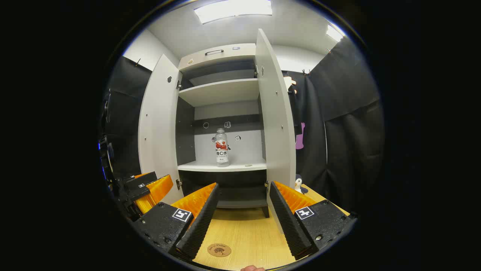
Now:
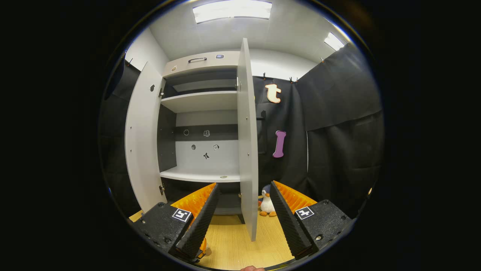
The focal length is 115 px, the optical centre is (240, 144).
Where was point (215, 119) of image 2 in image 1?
[235, 110]
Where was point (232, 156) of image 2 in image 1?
[255, 146]
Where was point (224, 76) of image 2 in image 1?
[241, 66]
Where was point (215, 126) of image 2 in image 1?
[236, 117]
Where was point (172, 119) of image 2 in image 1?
[190, 112]
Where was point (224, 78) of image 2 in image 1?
[241, 68]
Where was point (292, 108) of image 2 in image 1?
[308, 99]
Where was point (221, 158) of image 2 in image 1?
[244, 148]
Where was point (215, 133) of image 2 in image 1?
[236, 124]
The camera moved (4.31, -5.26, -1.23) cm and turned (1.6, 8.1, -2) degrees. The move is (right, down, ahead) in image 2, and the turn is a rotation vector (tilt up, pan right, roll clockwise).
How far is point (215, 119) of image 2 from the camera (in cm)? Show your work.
Match in image 1: (235, 110)
Lens distortion: too large to triangulate
Depth ≈ 79.9 cm
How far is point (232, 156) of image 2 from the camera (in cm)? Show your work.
Match in image 1: (255, 146)
Lens distortion: small
Without the rotation = (255, 146) rotated by (-1.6, -8.1, 2) degrees = (239, 149)
Disparity in x = 239 − 232 = 7 px, too small to triangulate
Depth ≈ 82.1 cm
